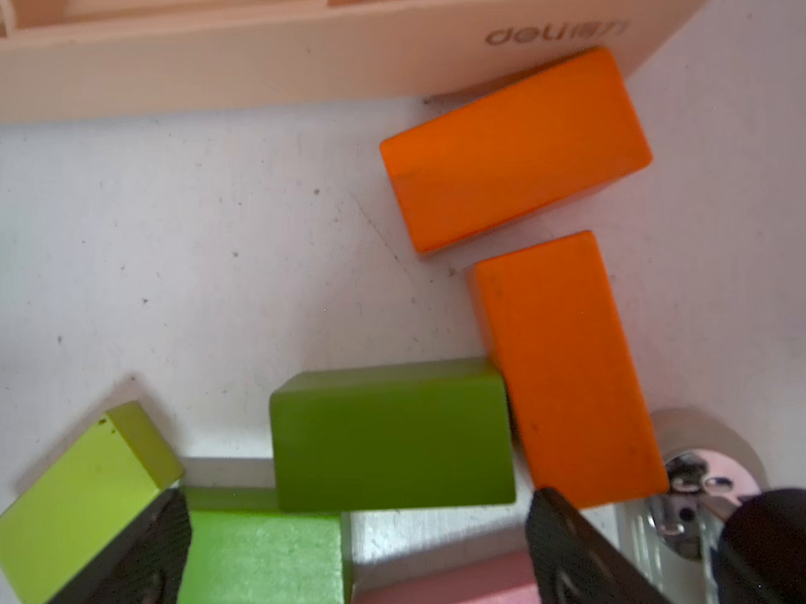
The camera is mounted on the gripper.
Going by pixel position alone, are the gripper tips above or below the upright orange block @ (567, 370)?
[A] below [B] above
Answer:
A
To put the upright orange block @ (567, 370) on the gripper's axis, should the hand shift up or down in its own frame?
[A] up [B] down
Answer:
A
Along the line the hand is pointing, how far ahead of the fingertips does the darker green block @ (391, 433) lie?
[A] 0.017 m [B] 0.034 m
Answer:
A
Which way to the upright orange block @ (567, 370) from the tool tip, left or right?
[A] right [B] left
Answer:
A
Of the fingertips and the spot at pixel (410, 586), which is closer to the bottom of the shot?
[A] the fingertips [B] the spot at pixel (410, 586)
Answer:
B
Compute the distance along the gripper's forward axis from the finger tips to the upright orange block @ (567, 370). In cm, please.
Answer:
2.0 cm.
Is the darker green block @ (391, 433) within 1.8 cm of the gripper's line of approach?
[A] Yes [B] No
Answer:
A
